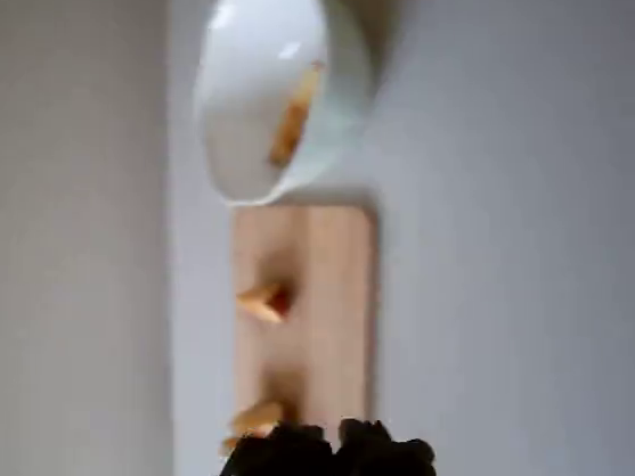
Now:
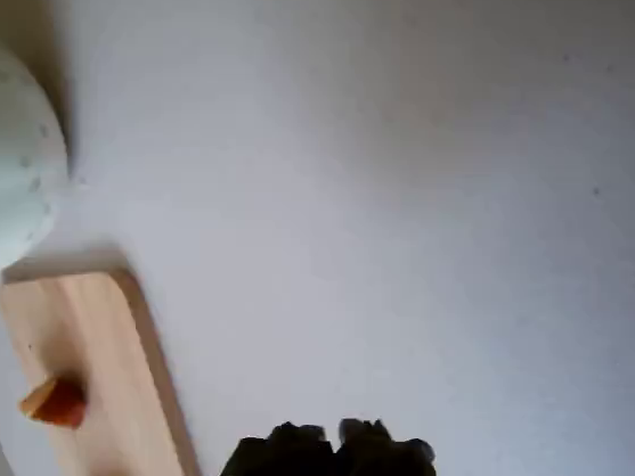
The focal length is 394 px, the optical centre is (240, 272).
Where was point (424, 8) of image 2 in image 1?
out of view
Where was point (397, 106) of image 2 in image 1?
out of view
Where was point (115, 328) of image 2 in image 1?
[347, 254]
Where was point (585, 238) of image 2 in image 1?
out of view
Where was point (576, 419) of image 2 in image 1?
out of view
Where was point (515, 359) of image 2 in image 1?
out of view
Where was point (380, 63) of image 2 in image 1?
out of view
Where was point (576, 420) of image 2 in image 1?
out of view
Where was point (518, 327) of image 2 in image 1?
out of view
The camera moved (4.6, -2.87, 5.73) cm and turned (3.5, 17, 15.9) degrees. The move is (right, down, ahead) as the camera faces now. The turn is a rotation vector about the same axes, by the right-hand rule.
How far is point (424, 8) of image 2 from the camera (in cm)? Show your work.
Same point in image 1: out of view, so can't triangulate
Estimated depth ≈ 7.9 cm
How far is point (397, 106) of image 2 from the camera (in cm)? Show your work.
Same point in image 1: out of view, so can't triangulate
Estimated depth ≈ 8.8 cm
